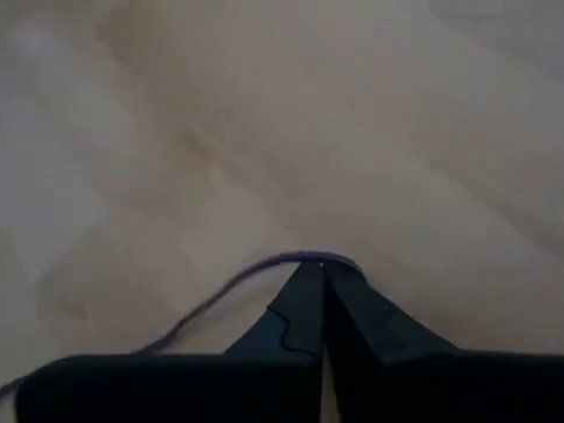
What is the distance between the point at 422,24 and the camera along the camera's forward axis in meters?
0.118

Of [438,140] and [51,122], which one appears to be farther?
[51,122]

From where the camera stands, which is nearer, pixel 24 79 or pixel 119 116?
pixel 119 116

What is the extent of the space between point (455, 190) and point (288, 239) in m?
0.047

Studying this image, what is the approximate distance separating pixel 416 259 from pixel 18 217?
14.3cm

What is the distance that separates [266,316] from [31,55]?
17.8 centimetres

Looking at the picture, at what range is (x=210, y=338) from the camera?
107 millimetres

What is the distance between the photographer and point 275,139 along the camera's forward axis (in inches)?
4.78

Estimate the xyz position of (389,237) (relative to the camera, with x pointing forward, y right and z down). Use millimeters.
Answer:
(101, 28, 7)

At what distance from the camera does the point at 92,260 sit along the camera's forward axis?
5.04 inches

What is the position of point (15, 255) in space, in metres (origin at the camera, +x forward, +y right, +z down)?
(0.139, -0.098, 0.016)

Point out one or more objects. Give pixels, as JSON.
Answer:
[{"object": "single thin dark rubber band", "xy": [308, 259]}]

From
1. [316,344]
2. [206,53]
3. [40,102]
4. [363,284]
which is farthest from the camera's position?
[40,102]

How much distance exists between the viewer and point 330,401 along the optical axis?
0.093 metres

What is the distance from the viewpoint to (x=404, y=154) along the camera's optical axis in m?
0.107

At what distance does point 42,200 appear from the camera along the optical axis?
0.472ft

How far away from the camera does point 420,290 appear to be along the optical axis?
0.310 feet

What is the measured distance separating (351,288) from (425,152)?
4.6 cm
